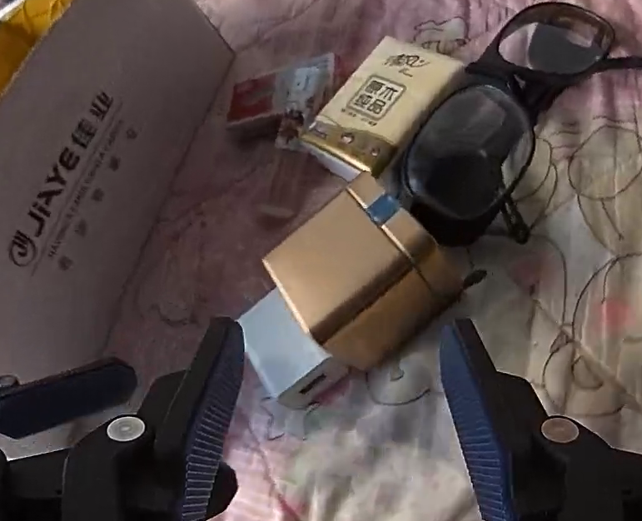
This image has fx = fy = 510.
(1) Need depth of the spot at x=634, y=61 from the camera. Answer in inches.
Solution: It's roughly 7.7 inches from the lens.
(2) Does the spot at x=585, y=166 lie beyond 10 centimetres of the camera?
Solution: Yes
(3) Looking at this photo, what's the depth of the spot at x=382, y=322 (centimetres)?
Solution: About 18.0 centimetres from the camera.
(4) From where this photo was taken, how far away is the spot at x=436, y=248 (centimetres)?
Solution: 16.7 centimetres from the camera.
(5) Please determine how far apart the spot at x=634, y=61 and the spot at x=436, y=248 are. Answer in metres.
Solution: It comes to 0.144 metres.
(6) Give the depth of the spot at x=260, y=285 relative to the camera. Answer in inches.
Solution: Approximately 9.6 inches.
